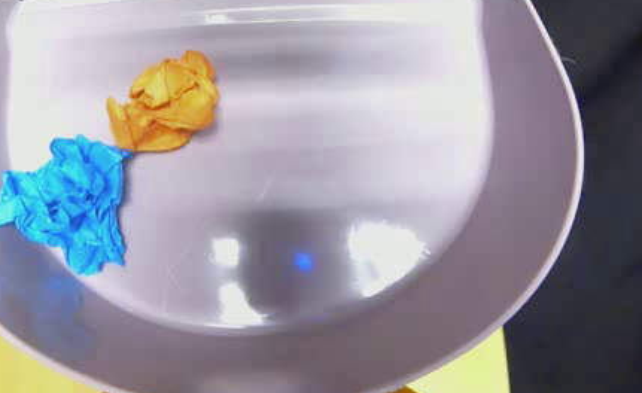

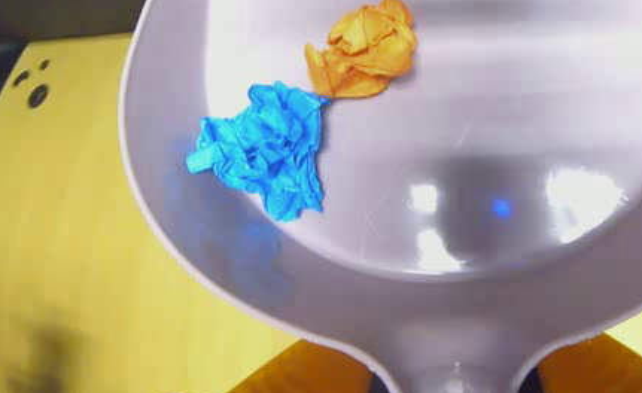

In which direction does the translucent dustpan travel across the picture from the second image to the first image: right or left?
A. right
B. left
B. left
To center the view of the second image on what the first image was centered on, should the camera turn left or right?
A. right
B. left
A. right
